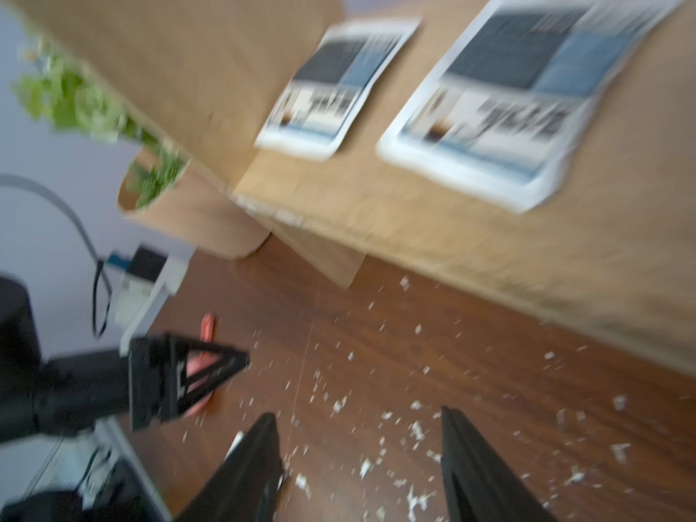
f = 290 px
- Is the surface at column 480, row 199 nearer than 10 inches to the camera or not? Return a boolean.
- true
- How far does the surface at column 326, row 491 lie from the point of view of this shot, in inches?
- Maybe 12.8 inches.
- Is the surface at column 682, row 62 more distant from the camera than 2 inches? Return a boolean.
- true
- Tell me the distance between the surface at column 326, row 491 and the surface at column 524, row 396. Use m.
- Looks like 0.232 metres.
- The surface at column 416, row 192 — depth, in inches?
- Its depth is about 6.5 inches.
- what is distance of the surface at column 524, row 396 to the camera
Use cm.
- Its depth is about 29.3 centimetres.
